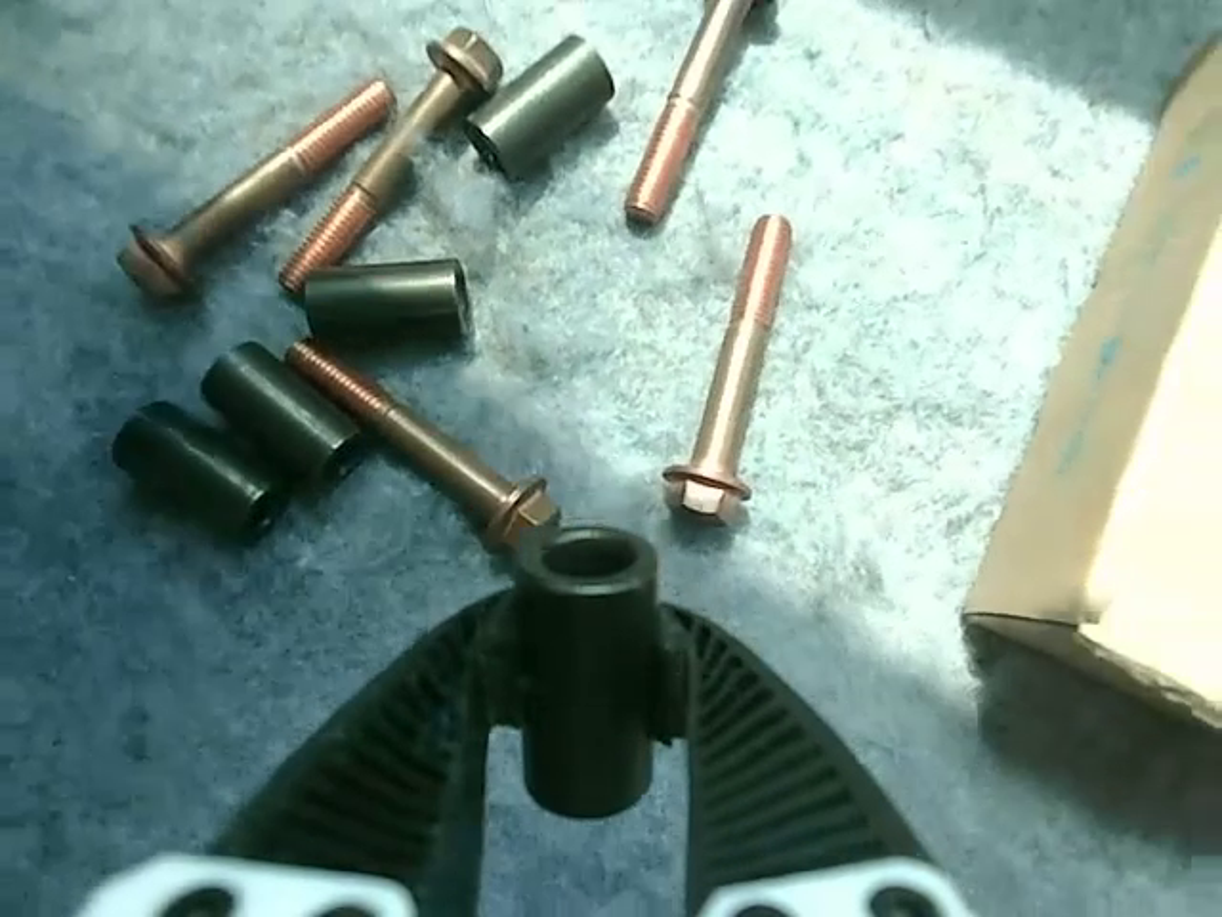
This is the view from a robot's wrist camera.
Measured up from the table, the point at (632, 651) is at 8 cm.
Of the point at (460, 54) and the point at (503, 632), the point at (503, 632) is higher.
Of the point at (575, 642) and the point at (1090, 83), the point at (1090, 83) is lower.
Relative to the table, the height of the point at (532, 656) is 8 cm.
